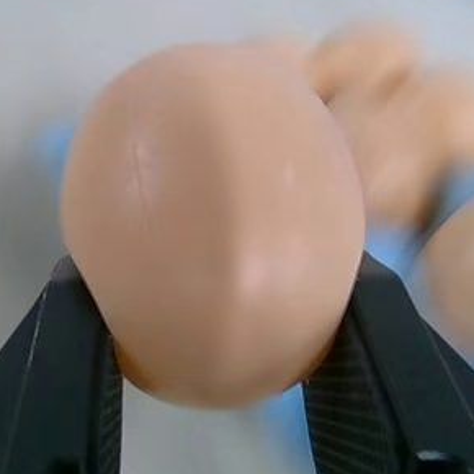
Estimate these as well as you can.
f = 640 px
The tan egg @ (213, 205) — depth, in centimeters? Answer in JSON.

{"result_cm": 6.6}

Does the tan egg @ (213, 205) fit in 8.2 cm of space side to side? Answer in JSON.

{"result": true}

